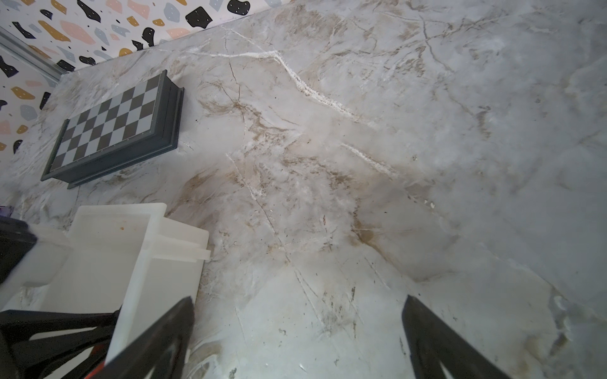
- I'd like to know which is nearer the camera: the surface at 421,325 or the surface at 300,52. Tell me briefly.
- The surface at 421,325 is the nearer one.
- Estimate the distance that separates the surface at 76,35 and the surface at 428,334. Answer in m. Roughly is fine. Tell me briefly.
- Just about 0.84 m.
- Can you tell how far the surface at 164,306 is from the camera? Answer in m. Roughly is fine. Tell me briefly.
- It's about 0.19 m away.
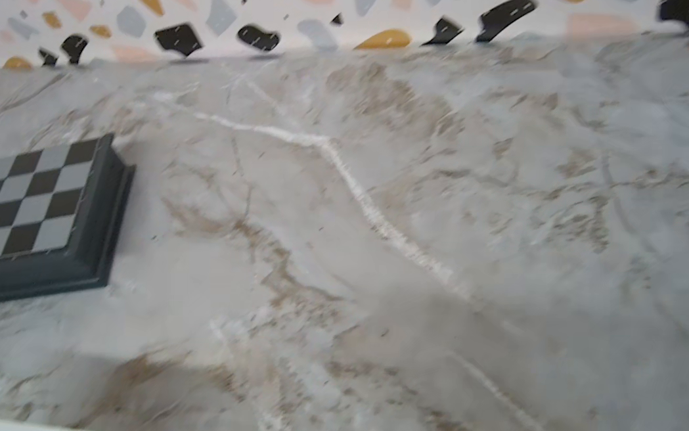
- I'd like to know which is nearer the camera: the surface at 642,54 or the surface at 637,175. Tell me briefly.
- The surface at 637,175 is the nearer one.
- Estimate the distance that separates the surface at 66,189 and the surface at 642,54. Answer in m. Roughly is fine. Tell me briefly.
- Just about 0.47 m.
- Can you tell how far the surface at 66,189 is from the camera? Answer in m. Roughly is fine. Tell me briefly.
- It's about 0.34 m away.
